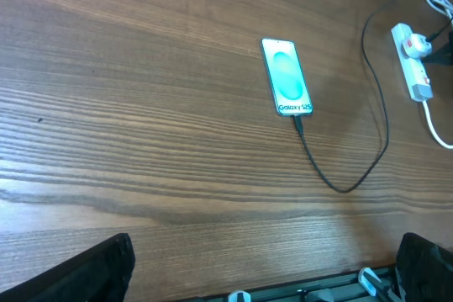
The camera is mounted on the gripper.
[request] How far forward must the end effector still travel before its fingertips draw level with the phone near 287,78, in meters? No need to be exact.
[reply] The phone near 287,78 is 0.41 meters ahead.
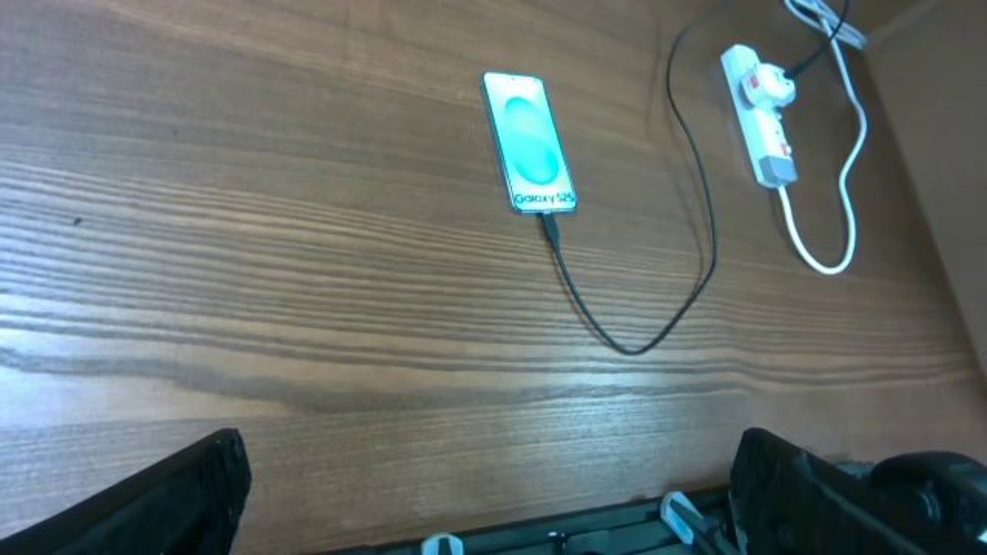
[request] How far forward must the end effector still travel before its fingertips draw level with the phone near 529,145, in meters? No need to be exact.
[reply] The phone near 529,145 is 0.41 meters ahead.
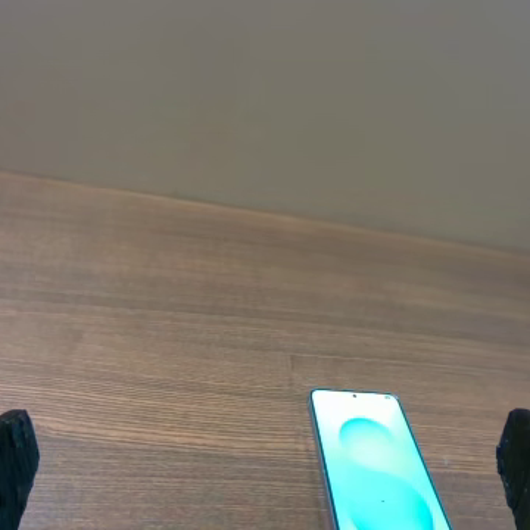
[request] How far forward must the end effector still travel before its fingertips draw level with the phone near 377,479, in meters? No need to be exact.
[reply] The phone near 377,479 is 0.14 meters ahead.
